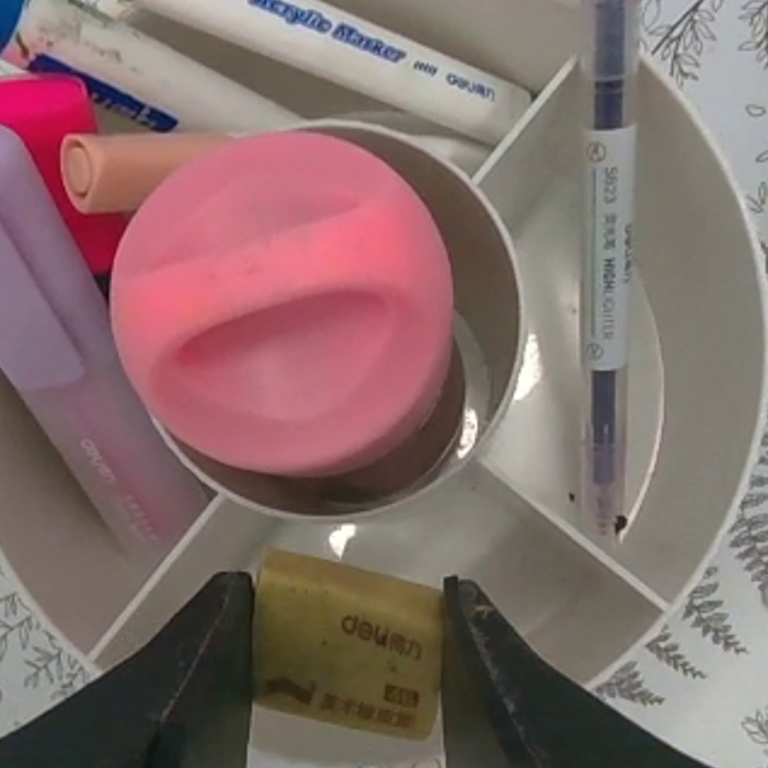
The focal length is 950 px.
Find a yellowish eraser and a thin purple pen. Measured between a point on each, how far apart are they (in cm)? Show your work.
Yellowish eraser: at (354, 655), depth ≈ 14.3 cm
Thin purple pen: at (609, 214), depth ≈ 17.4 cm
Difference in the image plane ≈ 8.9 cm
Depth difference = 17.4 − 14.3 = 3.1 cm
Total distance = √(difference in the image plane² + depth difference²) = √(8.9² + 3.1²) = 9.4 cm
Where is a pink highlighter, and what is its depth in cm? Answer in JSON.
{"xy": [23, 115], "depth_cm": 15.3}
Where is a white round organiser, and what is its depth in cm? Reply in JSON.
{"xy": [713, 260], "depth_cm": 17.1}
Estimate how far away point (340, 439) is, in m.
0.114
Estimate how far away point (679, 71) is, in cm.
25.8
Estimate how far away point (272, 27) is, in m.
0.171
